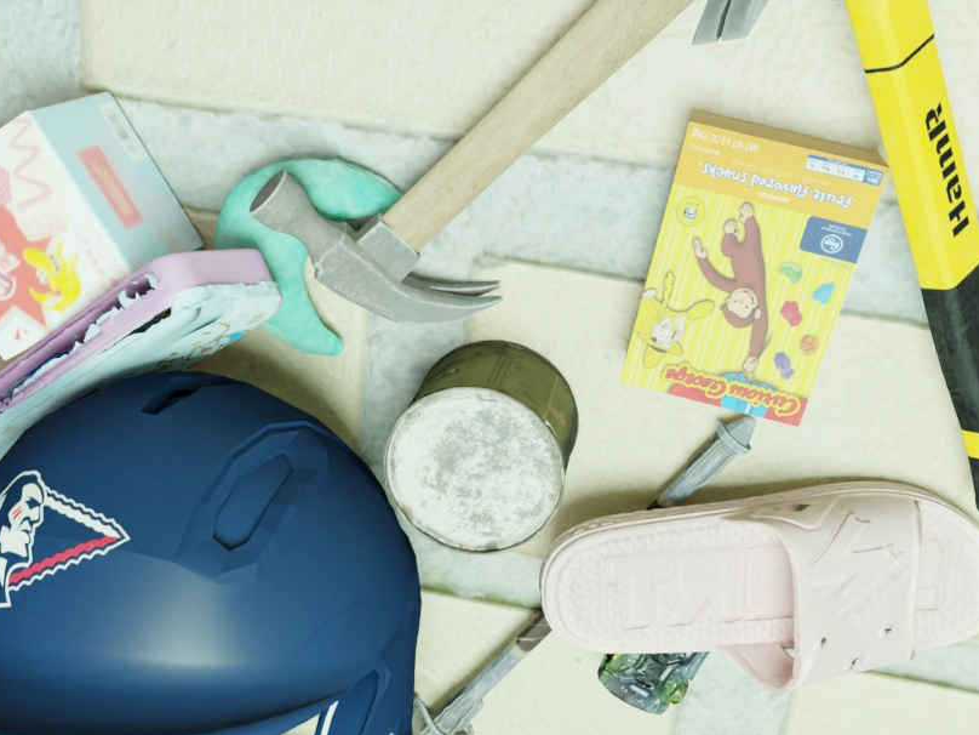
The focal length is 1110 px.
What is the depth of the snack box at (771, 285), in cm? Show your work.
Endpoints: (791, 133), (717, 406)
Actual size ≈ 13.4 cm
Apparent size = √((791 - 717)² + (406 - 133)²) = 283 px
Distance = focal length · actual size / apparent size = 1110 · 13.4 / 283 = 52.6 cm
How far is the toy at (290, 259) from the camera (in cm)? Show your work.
Endpoints: (344, 159), (277, 338)
Actual size ≈ 9.8 cm
Apparent size = √((344 - 277)² + (338 - 159)²) = 191 px
Distance = focal length · actual size / apparent size = 1110 · 9.8 / 191 = 57.0 cm
